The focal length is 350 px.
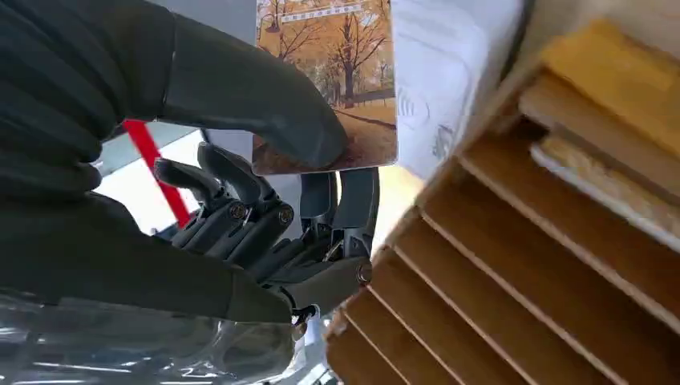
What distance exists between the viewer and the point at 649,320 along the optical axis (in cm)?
13.4

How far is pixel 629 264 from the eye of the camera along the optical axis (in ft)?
0.391

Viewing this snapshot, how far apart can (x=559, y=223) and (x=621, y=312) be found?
48 millimetres

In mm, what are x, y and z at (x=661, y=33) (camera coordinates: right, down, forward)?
(120, -61, 129)

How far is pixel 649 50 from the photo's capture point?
12.9cm

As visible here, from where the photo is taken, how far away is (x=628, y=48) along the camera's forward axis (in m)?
0.129

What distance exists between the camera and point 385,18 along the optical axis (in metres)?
0.127

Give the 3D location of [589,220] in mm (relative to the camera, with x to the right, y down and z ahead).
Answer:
(93, 9, 128)

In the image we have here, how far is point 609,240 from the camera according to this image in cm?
12.4

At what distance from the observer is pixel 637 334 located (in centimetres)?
13.2

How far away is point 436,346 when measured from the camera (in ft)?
0.612

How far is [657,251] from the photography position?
4.75 inches

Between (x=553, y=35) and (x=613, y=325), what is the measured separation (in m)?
0.125

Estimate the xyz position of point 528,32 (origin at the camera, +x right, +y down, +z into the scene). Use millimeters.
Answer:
(89, -77, 162)
